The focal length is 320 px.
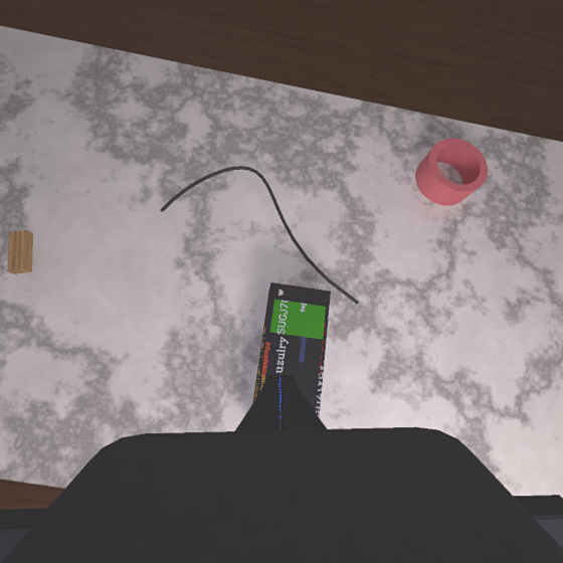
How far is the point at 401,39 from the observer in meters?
1.90

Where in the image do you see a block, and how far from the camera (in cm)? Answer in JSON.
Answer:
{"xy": [20, 251], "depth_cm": 47.5}

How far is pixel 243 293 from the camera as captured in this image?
19.84 inches

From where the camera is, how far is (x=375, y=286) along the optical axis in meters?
0.53

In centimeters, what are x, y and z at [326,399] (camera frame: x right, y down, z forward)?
(6.6, 17.3, 47.5)

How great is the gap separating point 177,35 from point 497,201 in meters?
1.93

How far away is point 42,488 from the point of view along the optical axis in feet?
3.88

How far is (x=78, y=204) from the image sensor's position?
51.6 cm

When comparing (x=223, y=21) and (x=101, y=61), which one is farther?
(x=223, y=21)

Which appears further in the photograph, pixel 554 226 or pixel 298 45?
pixel 298 45

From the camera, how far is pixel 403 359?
50.0cm

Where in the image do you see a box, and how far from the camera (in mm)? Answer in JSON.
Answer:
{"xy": [295, 340], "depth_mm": 431}

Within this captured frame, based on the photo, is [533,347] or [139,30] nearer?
[533,347]

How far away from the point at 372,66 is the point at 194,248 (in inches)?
73.62

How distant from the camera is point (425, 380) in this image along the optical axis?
19.48 inches

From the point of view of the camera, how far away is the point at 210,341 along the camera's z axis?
481 millimetres

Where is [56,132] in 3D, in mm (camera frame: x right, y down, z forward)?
(-378, -251, 545)

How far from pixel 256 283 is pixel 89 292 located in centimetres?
24.9

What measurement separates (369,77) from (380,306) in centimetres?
177.5
